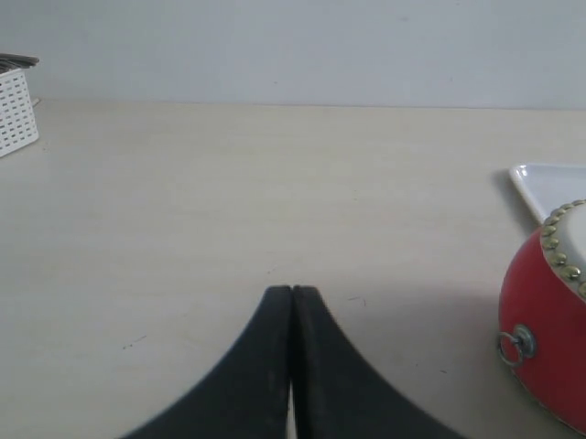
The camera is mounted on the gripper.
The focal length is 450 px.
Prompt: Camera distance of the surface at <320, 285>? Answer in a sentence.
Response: By my estimate, the surface at <320, 285> is 36.9 centimetres from the camera.

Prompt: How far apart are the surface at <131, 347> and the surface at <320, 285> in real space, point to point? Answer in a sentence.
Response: distance from the surface at <131, 347> to the surface at <320, 285> is roughly 14.8 centimetres

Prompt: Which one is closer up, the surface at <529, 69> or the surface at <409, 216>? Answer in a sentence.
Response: Of the surface at <529, 69> and the surface at <409, 216>, the shallower in depth is the surface at <409, 216>.

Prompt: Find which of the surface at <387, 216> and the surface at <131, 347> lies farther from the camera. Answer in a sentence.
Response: Measured from the camera, the farther of the surface at <387, 216> and the surface at <131, 347> is the surface at <387, 216>.

